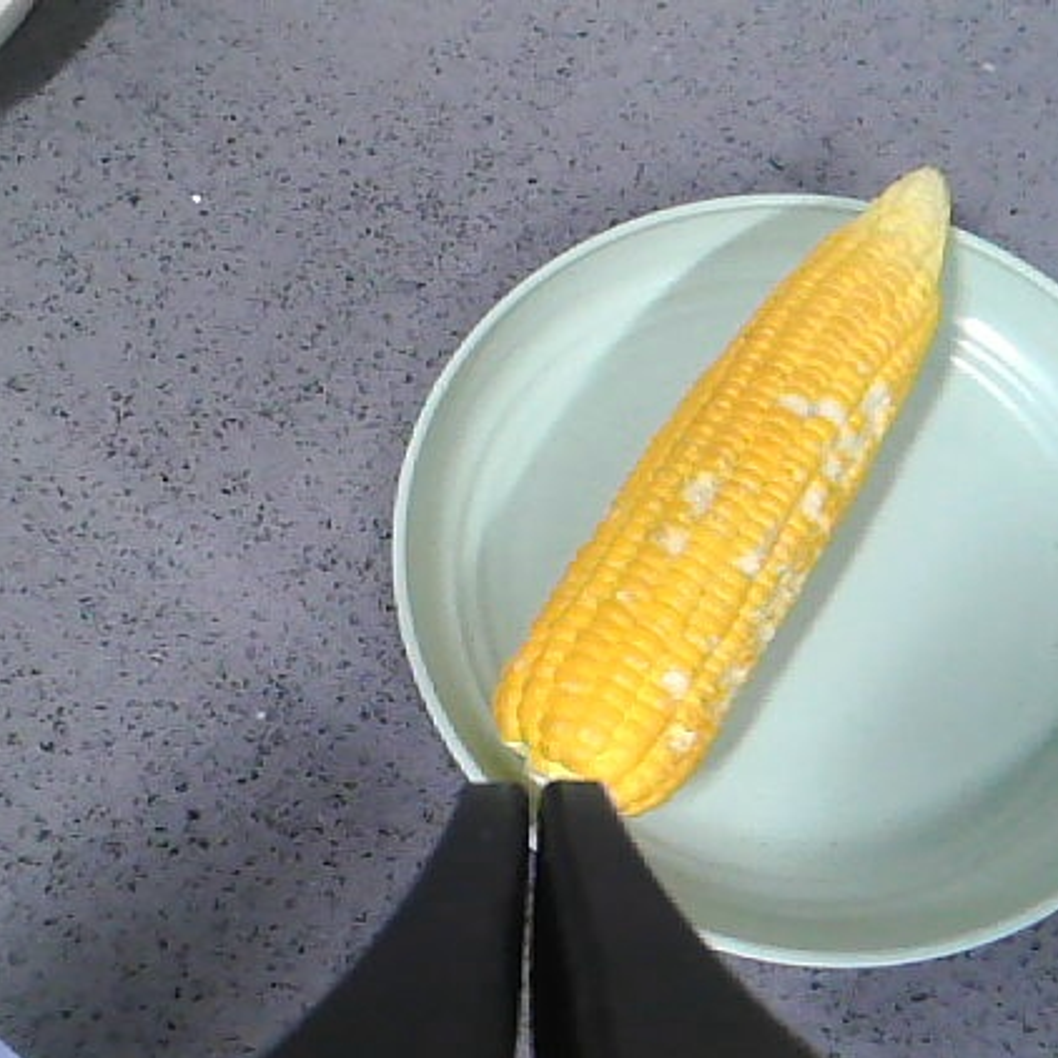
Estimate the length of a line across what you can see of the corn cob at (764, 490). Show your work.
Actual size ≈ 4.1 cm
Edge pixels: (663, 432), (832, 530)
Size in pixels = √((832 − 663)² + (530 − 432)²) = 195 px
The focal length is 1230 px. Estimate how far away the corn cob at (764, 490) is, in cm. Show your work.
Depth = focal length × actual size / size in pixels = 1230 × 4.1 / 195 = 25.9 cm
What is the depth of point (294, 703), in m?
0.29
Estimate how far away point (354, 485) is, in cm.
31.2
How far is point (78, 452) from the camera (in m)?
0.31
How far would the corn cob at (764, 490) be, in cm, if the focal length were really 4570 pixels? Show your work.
Depth = focal length × actual size / size in pixels = 4570 × 4.1 / 195 = 96.1 cm
